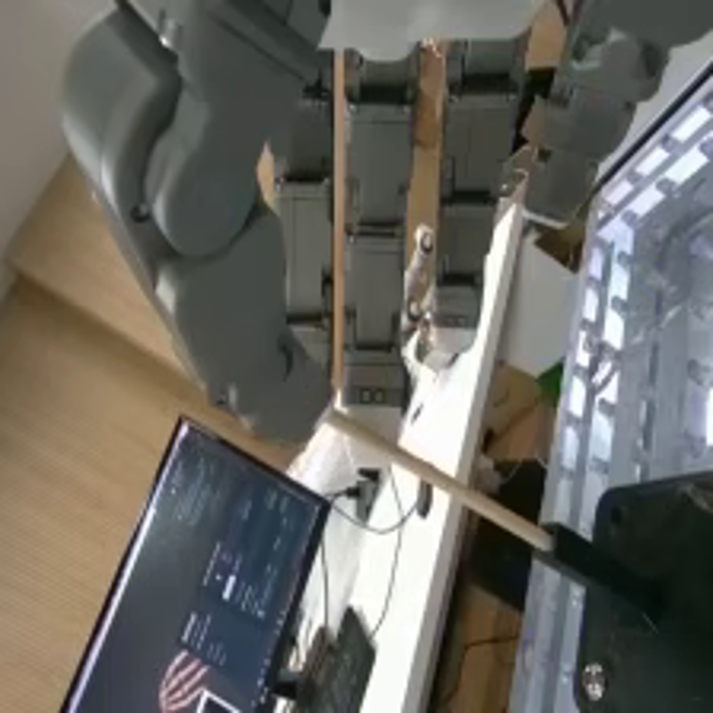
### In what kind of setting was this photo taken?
The photo was taken in an indoor workspace with a wood-toned floor.

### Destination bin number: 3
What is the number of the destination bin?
Bin 3

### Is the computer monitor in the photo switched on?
Yes, it is on.

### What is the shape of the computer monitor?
Rectangular

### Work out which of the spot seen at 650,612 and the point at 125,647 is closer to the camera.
The spot seen at 650,612.

